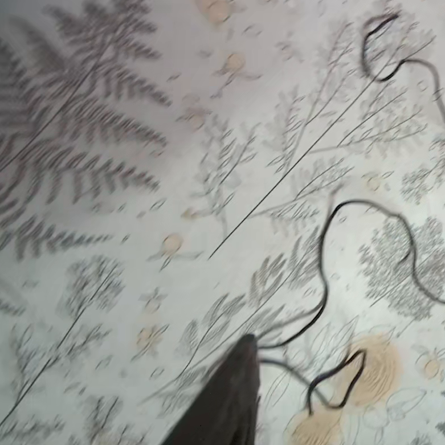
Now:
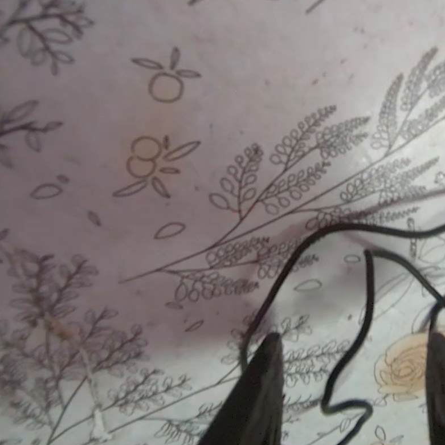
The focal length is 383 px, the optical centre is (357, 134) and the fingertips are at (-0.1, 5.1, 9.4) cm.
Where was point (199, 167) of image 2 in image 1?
[170, 336]
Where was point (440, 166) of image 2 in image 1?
[287, 308]
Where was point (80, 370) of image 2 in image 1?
out of view
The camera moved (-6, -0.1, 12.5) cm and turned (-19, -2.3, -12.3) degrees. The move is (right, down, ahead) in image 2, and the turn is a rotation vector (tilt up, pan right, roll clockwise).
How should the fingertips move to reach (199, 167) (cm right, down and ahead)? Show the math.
Match in image 1: (170, 336)
Lens distortion: small, but non-square pixels can throw off triangulation
Depth by eye ~ 8.2 cm
Right of the camera = (x - centre x) * depth / focal length = (199 - 357) * 8.2 / 383 = -3.4 cm
Down from the camera = (y - centre y) * depth / focal length = (167 - 134) * 8.2 / 383 = 0.7 cm
From the fingertips = (right, down, depth) - fingertips = (-3.4, 0.7, 8.2) - (-0.1, 5.1, 9.4) = (-3.3, -4.4, -1.2) cm
Between the fingers? no
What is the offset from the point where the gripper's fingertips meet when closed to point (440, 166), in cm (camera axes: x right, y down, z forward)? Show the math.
Match in image 1: (287, 308)
Lens distortion: small
Without the rotation = (287, 308) rotated by (19, 2.3, 12.3) degrees = (288, 155)
Disparity in x = 288 - 440 = -152 px
Pixels from centre = 288 - 357 = -69 px
Depth = (focal length * move right - pixels from centre * move ahead) / disparity = (383 * (-6) - (-69) * 12.5) / (-152) = (-2298 - (-862.5)) / (-152) = -1435.5 / (-152) = 9.4 cm
Right of the camera = (x - centre x) * depth / focal length = (440 - 357) * 9.4 / 383 = 2.0 cm
Down from the camera = (y - centre y) * depth / focal length = (166 - 134) * 9.4 / 383 = 0.8 cm
From the fingertips = (right, down, depth) - fingertips = (2.0, 0.8, 9.4) - (-0.1, 5.1, 9.4) = (2.1, -4.3, 0.0) cm
Between the fingers? no
